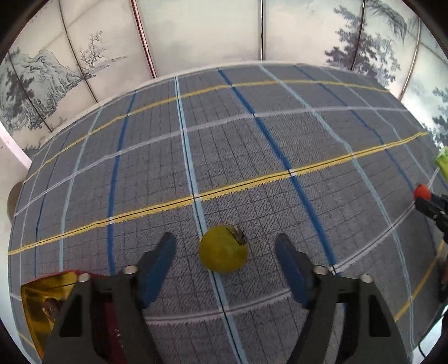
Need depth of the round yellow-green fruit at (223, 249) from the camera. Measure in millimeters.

Roughly 114 mm

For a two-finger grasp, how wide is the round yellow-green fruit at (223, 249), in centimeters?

Roughly 3.7 cm

